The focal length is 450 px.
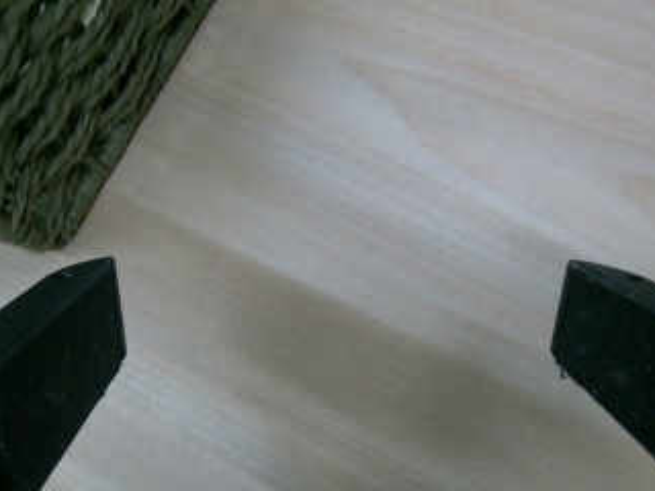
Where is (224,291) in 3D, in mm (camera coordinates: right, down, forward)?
(-30, 13, 128)

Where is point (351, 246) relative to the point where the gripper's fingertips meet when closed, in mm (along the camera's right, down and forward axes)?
(5, -6, 15)

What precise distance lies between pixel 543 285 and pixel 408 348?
4.0 centimetres

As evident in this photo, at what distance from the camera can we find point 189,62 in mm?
144

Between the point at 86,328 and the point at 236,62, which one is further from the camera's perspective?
the point at 236,62

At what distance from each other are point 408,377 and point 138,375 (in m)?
0.076

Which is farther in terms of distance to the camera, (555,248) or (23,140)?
(555,248)

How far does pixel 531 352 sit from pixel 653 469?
1.48 inches

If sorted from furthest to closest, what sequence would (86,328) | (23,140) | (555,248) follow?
(555,248) → (23,140) → (86,328)

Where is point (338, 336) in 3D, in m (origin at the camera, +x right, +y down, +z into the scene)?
(0.003, 0.025, 0.123)

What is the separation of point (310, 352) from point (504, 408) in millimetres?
52

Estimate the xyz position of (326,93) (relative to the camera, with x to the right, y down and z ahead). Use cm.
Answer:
(-0.1, -4.7, 13.8)

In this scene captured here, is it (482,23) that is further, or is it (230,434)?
(482,23)

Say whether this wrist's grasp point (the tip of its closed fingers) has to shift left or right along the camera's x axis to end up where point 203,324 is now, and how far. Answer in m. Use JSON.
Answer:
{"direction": "left", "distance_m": 0.037}

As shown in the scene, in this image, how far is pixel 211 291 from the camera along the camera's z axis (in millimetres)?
128

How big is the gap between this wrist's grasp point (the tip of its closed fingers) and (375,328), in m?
0.022

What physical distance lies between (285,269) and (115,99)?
0.069m

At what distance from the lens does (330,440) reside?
4.63 inches

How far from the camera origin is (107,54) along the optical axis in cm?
11.3

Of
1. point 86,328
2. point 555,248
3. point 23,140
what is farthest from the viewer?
point 555,248

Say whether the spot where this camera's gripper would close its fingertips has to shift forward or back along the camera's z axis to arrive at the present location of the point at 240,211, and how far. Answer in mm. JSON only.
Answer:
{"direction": "forward", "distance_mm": 19}

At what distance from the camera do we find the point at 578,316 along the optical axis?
87mm

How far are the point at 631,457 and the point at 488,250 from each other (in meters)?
0.060

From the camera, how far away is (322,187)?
5.20 inches

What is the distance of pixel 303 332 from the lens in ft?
0.406

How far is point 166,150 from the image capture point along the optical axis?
138 millimetres

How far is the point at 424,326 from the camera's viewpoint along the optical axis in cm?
12.2
